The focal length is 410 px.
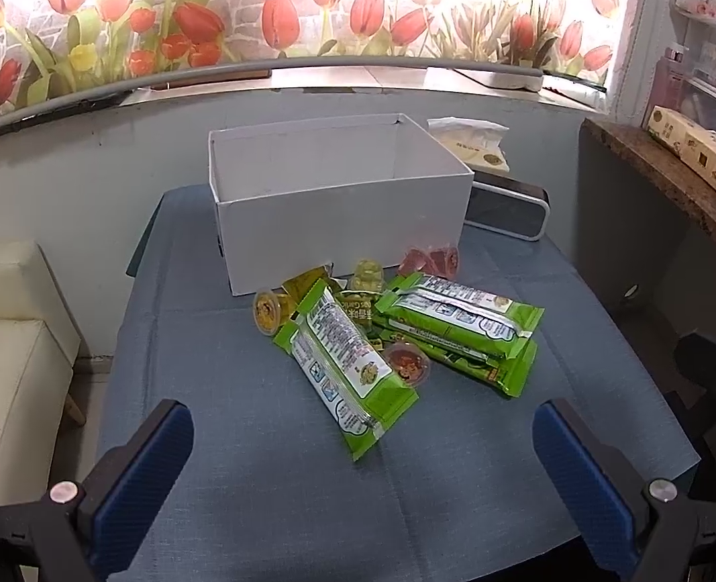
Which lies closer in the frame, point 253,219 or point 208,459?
point 208,459

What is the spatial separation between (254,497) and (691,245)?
1.512m

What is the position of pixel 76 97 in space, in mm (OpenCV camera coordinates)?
(-464, -312, 505)

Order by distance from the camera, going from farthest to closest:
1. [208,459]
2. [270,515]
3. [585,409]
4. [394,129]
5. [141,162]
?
[141,162]
[394,129]
[585,409]
[208,459]
[270,515]

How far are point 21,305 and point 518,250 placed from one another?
0.983 metres

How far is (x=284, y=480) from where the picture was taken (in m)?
0.300

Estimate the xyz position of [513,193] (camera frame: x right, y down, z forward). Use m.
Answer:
(0.212, -0.133, 0.527)

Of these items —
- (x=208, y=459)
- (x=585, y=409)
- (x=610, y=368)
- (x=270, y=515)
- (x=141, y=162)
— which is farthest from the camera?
(x=141, y=162)

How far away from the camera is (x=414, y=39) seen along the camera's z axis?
2.038 feet

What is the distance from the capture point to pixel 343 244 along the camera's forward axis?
0.454 m

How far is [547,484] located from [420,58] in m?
0.682

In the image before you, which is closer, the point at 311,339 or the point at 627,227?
the point at 311,339

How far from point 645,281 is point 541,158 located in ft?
2.642

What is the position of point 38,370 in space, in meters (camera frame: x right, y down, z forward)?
(-0.685, 0.175, 0.678)

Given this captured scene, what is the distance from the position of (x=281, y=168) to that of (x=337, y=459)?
1.369ft

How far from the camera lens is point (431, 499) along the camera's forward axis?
294 millimetres

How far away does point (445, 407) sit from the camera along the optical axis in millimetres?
359

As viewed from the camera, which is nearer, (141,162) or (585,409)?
(585,409)

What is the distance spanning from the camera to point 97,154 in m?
0.630

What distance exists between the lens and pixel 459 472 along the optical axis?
1.022 ft

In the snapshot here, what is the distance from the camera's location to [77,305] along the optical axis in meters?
0.852

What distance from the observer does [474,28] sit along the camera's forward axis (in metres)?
0.626

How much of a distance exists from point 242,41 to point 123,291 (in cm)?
61.5
